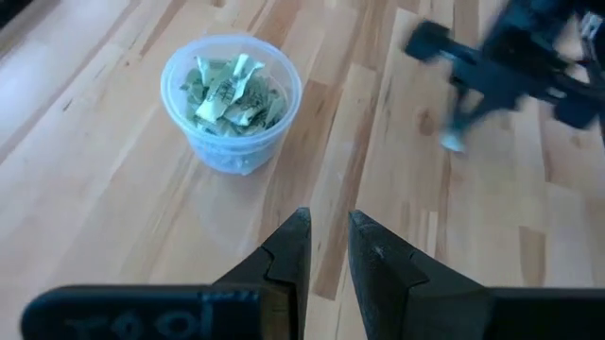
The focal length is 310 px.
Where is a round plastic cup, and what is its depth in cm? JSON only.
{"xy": [233, 155], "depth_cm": 24.2}
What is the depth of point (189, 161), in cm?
29.5
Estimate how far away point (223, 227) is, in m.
0.27
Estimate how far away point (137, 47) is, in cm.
34.1
